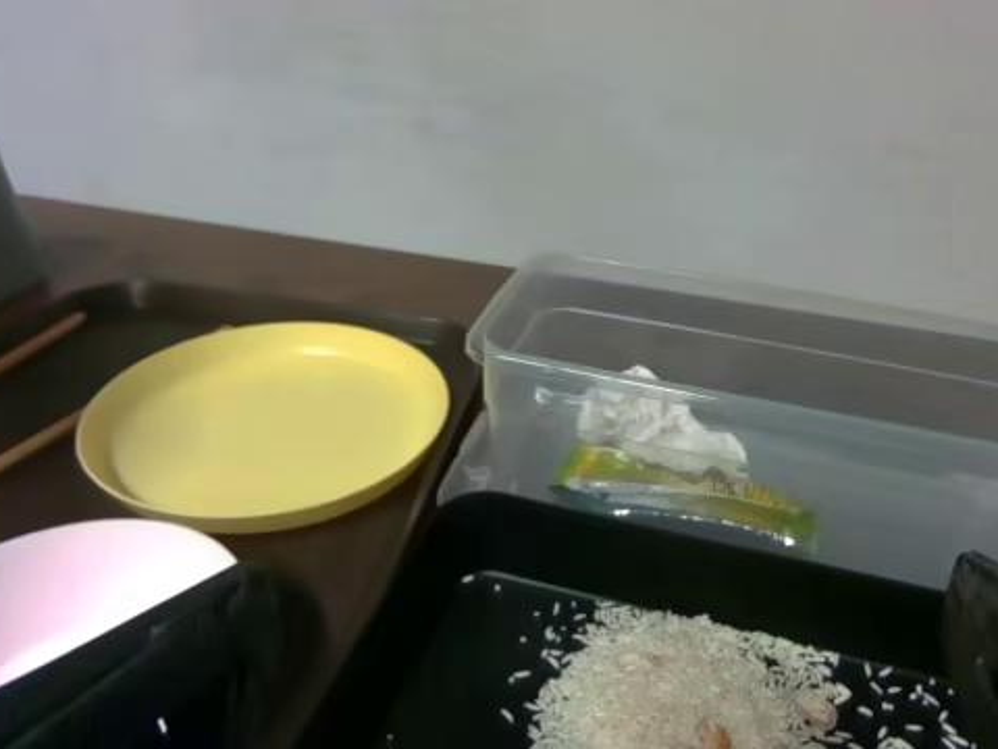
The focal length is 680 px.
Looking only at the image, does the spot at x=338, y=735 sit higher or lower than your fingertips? lower
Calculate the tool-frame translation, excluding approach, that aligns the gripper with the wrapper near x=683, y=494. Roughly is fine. 4 cm to the right and 13 cm down
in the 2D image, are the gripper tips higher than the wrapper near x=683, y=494 no
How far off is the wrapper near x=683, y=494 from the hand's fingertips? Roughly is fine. ~25 cm
